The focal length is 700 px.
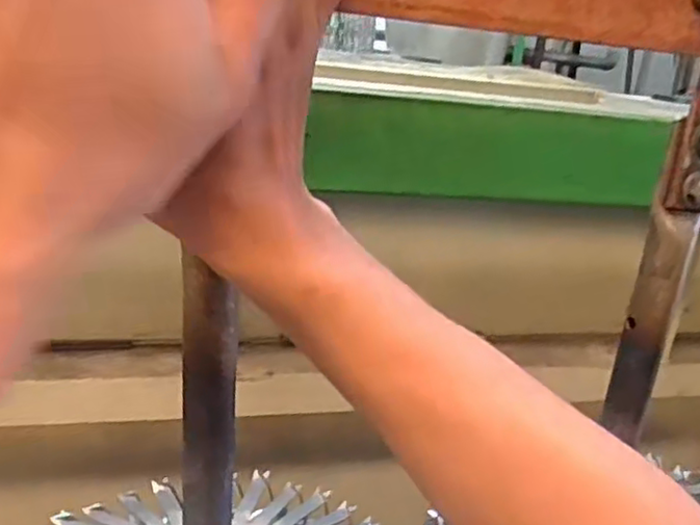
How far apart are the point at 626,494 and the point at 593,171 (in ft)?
1.553

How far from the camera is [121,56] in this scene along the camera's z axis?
0.155 metres

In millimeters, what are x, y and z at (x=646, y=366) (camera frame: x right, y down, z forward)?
(171, 61, 390)

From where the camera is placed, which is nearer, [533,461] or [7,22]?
[7,22]

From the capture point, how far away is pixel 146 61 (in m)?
0.158

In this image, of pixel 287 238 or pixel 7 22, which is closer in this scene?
pixel 7 22

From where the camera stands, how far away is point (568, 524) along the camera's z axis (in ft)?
0.734

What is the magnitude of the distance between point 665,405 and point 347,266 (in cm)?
72.2

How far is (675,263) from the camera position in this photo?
0.372m

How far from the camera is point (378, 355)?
0.792ft

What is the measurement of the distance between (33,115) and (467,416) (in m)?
0.159

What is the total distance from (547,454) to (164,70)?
0.166m

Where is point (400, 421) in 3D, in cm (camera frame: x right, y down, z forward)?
(1.9, 5.8, 24.4)

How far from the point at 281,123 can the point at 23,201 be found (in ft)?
0.371

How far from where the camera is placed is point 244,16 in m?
0.181

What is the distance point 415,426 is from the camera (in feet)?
0.794

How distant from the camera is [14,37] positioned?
0.471 ft

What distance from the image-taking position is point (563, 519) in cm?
22.4

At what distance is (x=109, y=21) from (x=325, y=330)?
126 millimetres

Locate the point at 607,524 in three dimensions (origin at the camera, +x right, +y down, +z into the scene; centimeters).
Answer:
(8.6, 8.7, 21.9)
